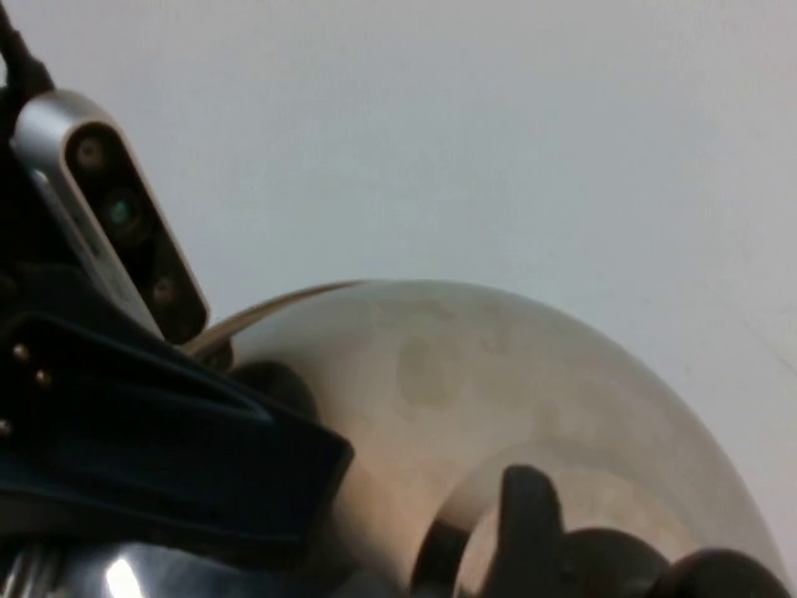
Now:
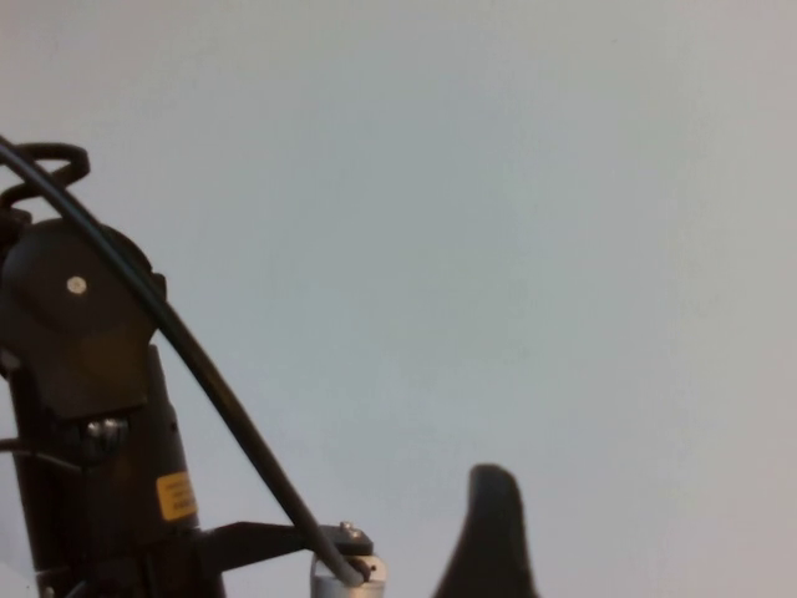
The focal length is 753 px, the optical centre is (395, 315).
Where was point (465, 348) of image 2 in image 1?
[335, 72]
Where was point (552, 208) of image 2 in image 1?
out of view
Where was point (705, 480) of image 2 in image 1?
[621, 145]
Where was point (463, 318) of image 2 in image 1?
[325, 35]
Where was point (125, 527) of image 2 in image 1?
moved
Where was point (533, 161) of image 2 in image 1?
out of view
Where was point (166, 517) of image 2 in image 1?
moved
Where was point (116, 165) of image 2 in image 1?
out of view
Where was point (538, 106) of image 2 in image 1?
out of view
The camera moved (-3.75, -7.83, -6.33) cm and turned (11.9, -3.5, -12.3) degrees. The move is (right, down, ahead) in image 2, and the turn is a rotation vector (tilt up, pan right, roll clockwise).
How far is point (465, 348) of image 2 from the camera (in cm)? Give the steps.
Same point in image 1: (335, 72)
Lens distortion: small
With the camera's turn undone = (335, 72) rotated by (-11.9, 3.5, 12.3) degrees = (417, 233)
Parallax in y = 233 − 348 = -115 px
Pixels from centre = 233 − 315 = -82 px
Depth = (focal length × move down − pixels from centre × move ahead) ÷ parallax = (753 × (-7.83) − (-82) × (-6.33)) ÷ (-115) = (-5895.99 − 519.06) ÷ (-115) = -6415.05 ÷ (-115) = 55.8 cm
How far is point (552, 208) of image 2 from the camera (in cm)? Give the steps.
Same point in image 1: out of view, so can't triangulate
Estimated depth ≈ 53.7 cm
